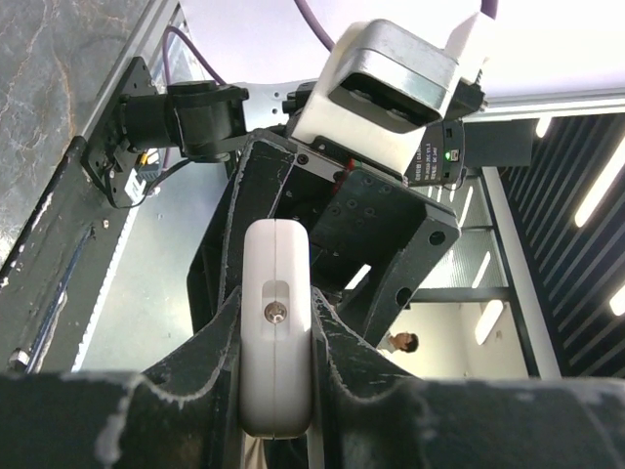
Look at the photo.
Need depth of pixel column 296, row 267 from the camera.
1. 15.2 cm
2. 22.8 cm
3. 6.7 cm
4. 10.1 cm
4
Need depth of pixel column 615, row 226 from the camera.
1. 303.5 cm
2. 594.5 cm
1
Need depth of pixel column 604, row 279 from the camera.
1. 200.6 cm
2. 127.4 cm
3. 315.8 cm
3
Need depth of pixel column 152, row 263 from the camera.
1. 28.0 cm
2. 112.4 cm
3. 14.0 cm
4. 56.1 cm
4
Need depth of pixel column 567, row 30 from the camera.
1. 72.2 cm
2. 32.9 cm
1
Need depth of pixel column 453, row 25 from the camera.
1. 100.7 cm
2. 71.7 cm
2
